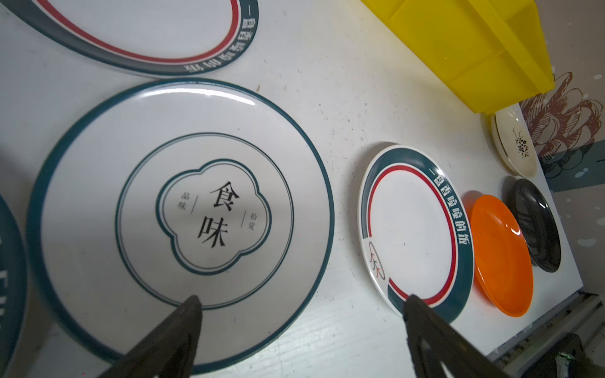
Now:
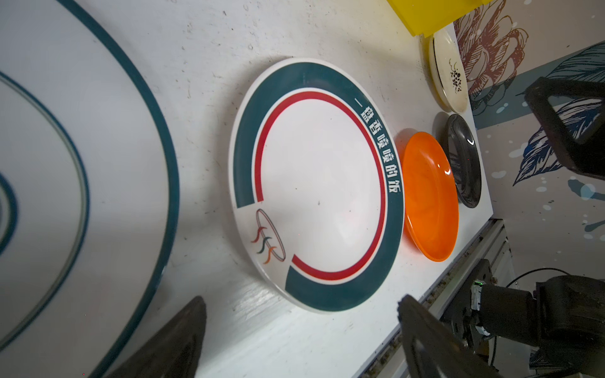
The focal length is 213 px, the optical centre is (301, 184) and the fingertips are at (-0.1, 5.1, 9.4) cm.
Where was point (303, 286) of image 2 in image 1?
[397, 301]
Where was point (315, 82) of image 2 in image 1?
[402, 159]
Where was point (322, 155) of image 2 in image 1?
[406, 209]
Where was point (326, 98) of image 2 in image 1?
[409, 169]
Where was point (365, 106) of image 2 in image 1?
[437, 174]
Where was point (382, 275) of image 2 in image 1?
[454, 313]
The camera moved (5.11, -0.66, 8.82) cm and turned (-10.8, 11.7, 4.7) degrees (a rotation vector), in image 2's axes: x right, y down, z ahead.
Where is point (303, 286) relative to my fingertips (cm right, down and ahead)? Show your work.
Same point in image 1: (397, 301)
Lens distortion: small
With the camera's turn undone = (397, 301) rotated by (10.8, -11.7, -4.7) degrees = (350, 242)
Disparity in x = 350 - 303 = 47 px
Pixels from centre = 350 - 301 = 49 px
Depth = (focal length · move right - pixels from centre · move ahead) / disparity = (213 · 5.11 - 49 · 8.82) / 47 = (1088.43 - 432.18) / 47 = 656.25 / 47 = 14.0 cm
Right of the camera ≈ 0.2 cm
Down from the camera ≈ 6.3 cm
From the fingertips = (right, down, depth) - fingertips = (0.2, 6.3, 14.0) - (-0.1, 5.1, 9.4) = (0.3, 1.2, 4.6) cm
Would closing now pinch that exact spot? no
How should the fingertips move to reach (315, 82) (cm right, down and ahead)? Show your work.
Same point in image 1: (402, 159)
Lens distortion: small
With the camera's turn undone = (402, 159) rotated by (10.8, -11.7, -4.7) degrees = (352, 114)
Disparity in x = 352 - 315 = 37 px
Pixels from centre = 352 - 301 = 51 px
Depth = (focal length · move right - pixels from centre · move ahead) / disparity = (213 · 5.11 - 51 · 8.82) / 37 = (1088.43 - 449.82) / 37 = 638.61 / 37 = 17.3 cm
Right of the camera ≈ 1.1 cm
Down from the camera ≈ -7.8 cm
From the fingertips = (right, down, depth) - fingertips = (1.1, -7.8, 17.3) - (-0.1, 5.1, 9.4) = (1.2, -12.9, 7.9) cm
Would closing now pinch that exact spot? no
